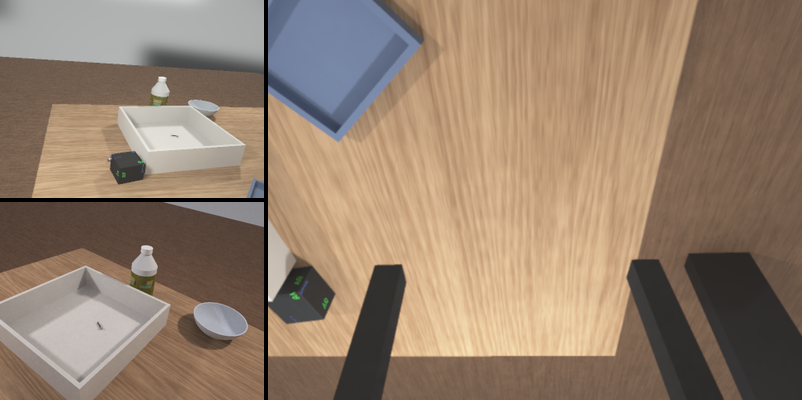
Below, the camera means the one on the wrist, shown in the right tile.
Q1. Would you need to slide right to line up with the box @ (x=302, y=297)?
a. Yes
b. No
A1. b

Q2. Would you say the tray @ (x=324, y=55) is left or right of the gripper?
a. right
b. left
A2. b

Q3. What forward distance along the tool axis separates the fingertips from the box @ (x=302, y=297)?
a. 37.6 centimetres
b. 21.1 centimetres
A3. b

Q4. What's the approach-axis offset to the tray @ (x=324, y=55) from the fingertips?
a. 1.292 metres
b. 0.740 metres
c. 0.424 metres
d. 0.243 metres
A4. d

